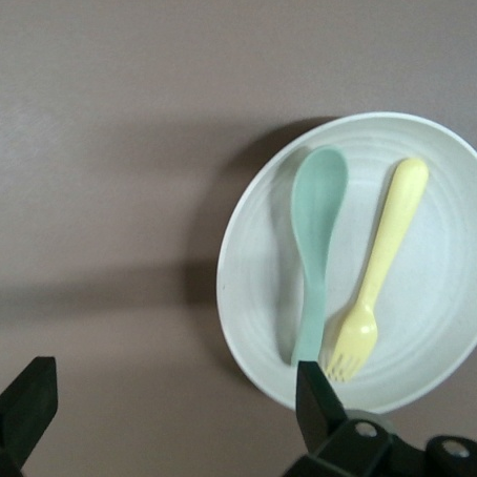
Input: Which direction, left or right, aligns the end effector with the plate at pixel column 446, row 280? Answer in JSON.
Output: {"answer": "right"}
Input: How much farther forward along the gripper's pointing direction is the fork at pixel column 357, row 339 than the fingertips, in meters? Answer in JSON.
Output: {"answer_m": 0.111}
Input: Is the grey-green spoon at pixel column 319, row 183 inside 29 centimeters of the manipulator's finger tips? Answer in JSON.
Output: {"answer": true}
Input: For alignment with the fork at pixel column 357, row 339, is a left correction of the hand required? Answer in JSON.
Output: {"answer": false}
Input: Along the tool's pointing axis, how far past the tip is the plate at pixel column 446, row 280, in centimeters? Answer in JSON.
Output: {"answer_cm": 12.9}
